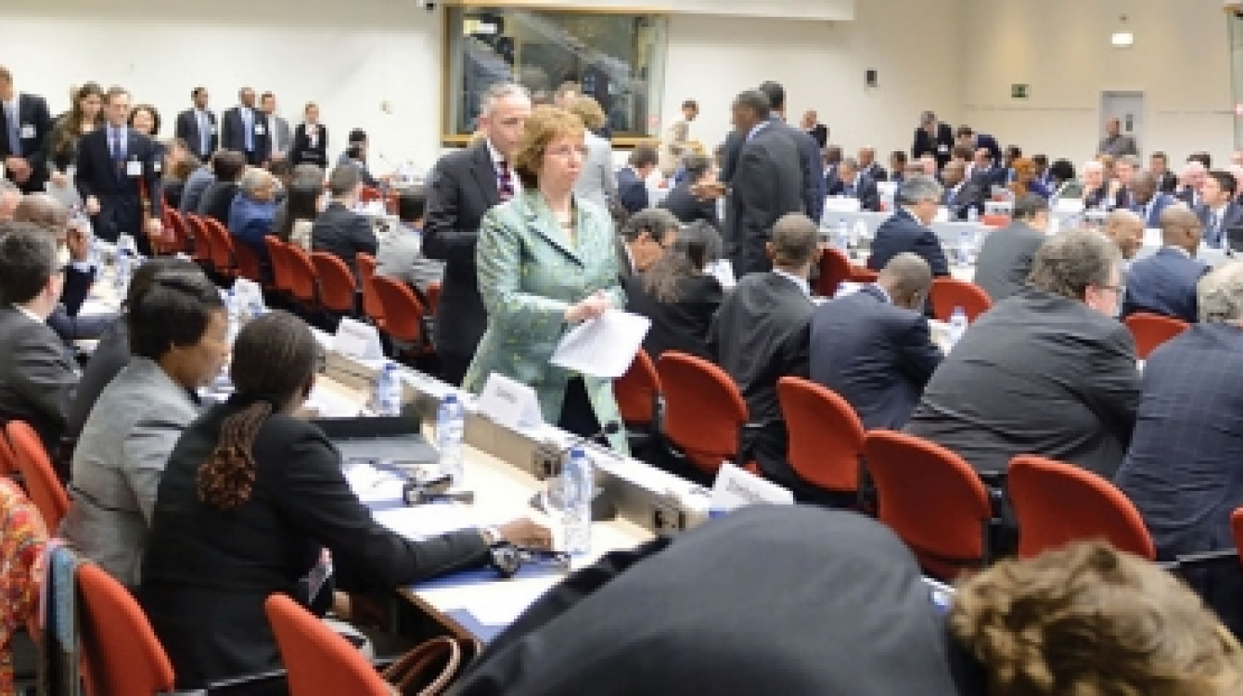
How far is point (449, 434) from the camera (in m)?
4.215
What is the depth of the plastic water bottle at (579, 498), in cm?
364.6
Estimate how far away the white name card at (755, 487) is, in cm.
317.0
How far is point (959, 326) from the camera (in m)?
6.729
